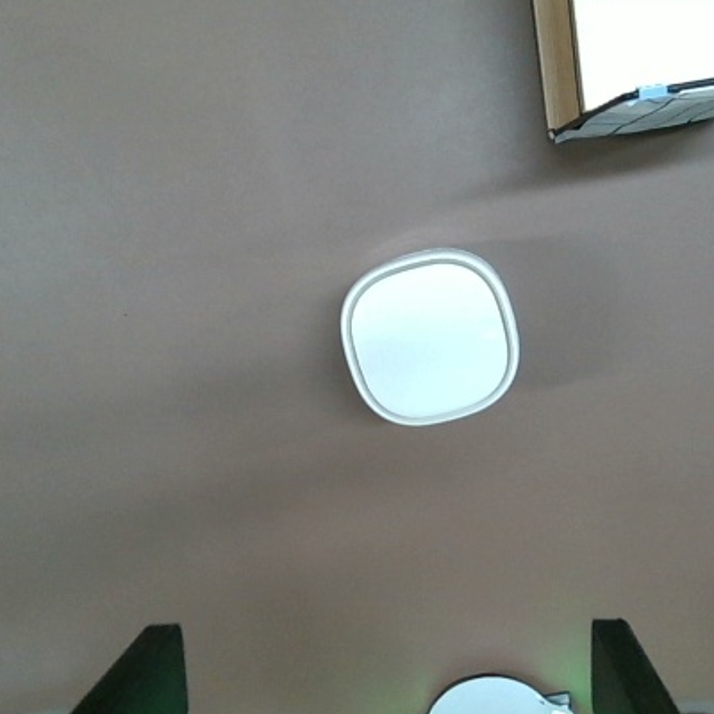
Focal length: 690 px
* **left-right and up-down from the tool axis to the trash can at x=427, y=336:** Left by 0.1 centimeters; up by 3.6 centimeters.
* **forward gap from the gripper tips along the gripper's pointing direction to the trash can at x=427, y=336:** 38.3 centimeters.
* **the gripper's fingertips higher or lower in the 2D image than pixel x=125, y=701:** Higher.
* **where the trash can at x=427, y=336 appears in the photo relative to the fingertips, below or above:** Above.
